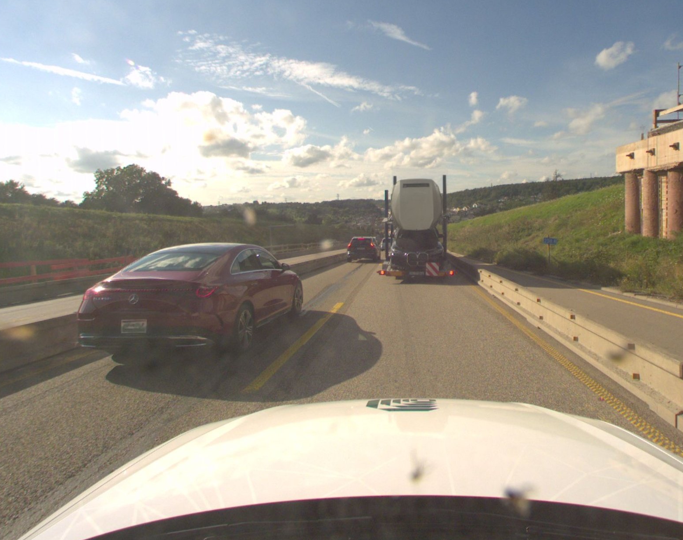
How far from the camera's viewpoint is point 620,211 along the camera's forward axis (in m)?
22.1

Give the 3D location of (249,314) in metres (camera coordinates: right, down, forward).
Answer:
(-1.20, 0.58, 6.09)

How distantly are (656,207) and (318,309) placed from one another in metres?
16.0

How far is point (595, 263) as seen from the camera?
1320cm

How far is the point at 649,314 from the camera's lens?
7.44 meters

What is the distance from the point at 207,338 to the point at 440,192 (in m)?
10.8

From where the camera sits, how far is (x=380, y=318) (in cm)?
808

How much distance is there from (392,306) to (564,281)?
23.7ft

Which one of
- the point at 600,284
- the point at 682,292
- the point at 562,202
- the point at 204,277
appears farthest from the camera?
the point at 562,202

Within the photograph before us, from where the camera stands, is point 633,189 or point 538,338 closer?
point 538,338

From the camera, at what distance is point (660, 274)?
1097 cm

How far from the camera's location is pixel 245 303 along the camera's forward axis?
19.5 ft

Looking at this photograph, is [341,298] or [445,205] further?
[445,205]

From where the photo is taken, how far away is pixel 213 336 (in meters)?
5.08

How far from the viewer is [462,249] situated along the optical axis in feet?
118

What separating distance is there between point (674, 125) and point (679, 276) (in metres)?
9.83

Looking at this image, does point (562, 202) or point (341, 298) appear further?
point (562, 202)

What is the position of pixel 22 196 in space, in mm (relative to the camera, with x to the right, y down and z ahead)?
(-48808, -11675, 72804)

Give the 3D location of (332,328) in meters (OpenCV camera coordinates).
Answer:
(-0.10, 0.96, 7.36)

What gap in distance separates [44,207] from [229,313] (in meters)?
75.8

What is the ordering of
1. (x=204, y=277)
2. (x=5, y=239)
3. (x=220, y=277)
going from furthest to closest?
(x=5, y=239) → (x=220, y=277) → (x=204, y=277)

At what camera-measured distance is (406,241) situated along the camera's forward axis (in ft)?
47.6

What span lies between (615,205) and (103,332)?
86.5 ft
